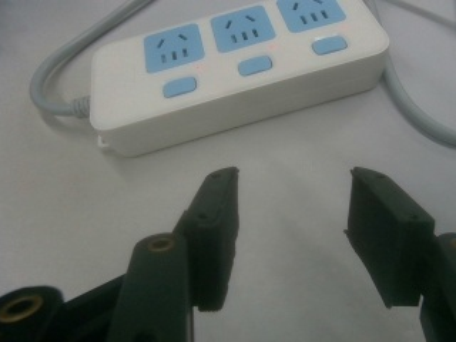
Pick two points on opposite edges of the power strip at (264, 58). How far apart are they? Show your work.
Real size ~ 16.4 cm
Endpoints: (90, 109), (379, 26)
Size in the image = sqrt((379 - 90)**2 + (109 - 26)**2) = 301 px
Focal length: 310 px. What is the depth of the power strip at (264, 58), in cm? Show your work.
Depth = focal length * real size / size in the image = 310 * 16.4 / 301 = 16.9 cm
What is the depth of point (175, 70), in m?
0.172
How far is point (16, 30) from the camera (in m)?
0.262
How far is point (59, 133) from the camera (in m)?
0.199
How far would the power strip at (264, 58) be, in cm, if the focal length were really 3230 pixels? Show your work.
Depth = focal length * real size / size in the image = 3230 * 16.4 / 301 = 176.0 cm
